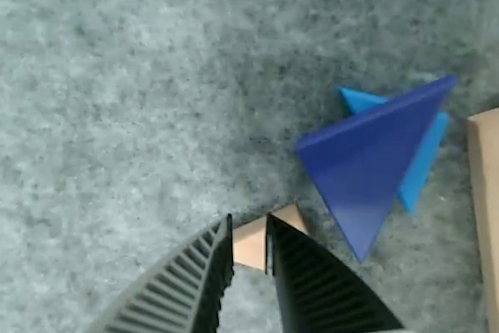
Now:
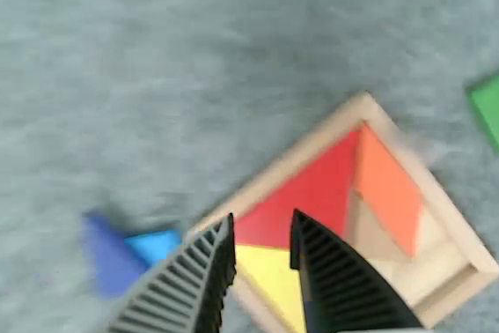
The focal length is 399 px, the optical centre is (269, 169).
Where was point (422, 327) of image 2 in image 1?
on the gripper
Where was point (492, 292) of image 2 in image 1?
out of view
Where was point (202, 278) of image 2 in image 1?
on the gripper
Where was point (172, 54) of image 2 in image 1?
out of view
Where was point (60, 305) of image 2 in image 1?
[169, 197]
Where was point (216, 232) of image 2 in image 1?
on the gripper
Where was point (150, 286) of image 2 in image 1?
on the gripper
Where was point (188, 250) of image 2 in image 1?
on the gripper
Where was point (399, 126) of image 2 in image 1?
out of view
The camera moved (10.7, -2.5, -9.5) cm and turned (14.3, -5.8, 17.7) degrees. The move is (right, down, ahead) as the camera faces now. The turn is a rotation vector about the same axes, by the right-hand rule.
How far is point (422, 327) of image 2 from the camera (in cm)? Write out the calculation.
Same point in image 1: it moves with the camera, so can't triangulate
Estimated depth ≈ 8.2 cm
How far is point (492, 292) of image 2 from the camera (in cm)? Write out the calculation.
Same point in image 1: out of view, so can't triangulate
Estimated depth ≈ 20.7 cm
